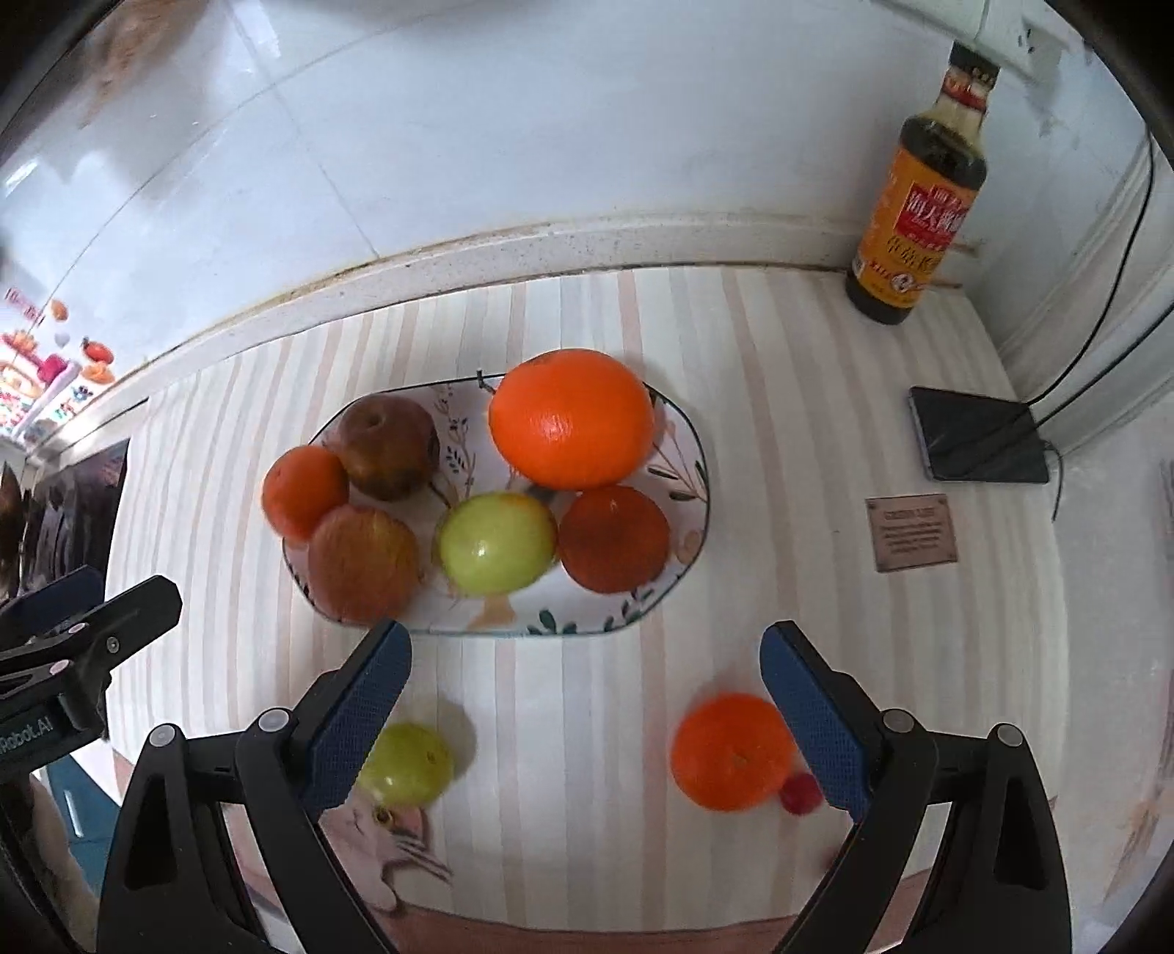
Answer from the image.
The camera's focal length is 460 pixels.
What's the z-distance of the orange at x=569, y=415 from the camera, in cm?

20.7 cm from the camera.

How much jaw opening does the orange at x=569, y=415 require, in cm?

Close to 8.0 cm.

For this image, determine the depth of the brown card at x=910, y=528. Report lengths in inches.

9.4 in or so.

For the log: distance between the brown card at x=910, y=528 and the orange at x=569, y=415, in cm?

~23.0 cm

